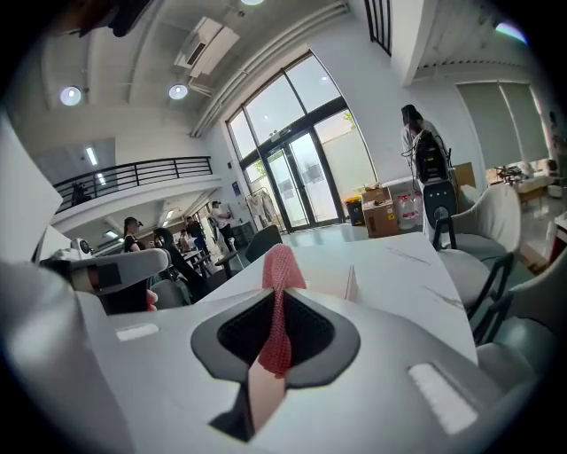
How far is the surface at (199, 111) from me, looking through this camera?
The camera sees the surface at (199, 111) at a depth of 3.59 m.

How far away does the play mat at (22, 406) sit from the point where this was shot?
I'd need a view that shows the play mat, and this one doesn't.

